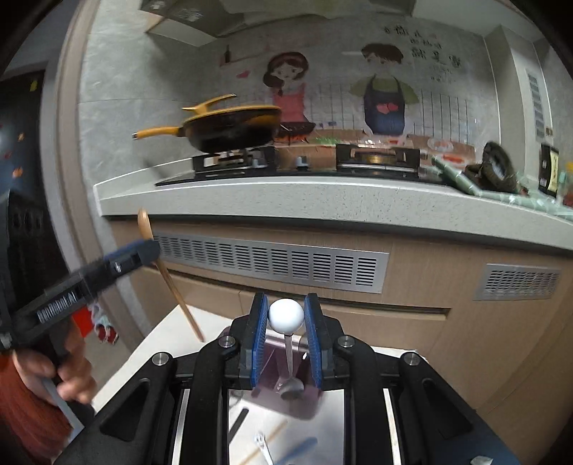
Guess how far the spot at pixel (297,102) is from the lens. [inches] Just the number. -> 29.8
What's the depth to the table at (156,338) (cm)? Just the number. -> 44.4
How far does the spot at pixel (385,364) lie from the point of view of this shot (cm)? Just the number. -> 6.5
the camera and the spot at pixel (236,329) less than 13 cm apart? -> yes
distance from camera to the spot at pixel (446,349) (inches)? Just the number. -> 13.8
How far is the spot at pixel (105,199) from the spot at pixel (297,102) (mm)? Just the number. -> 781
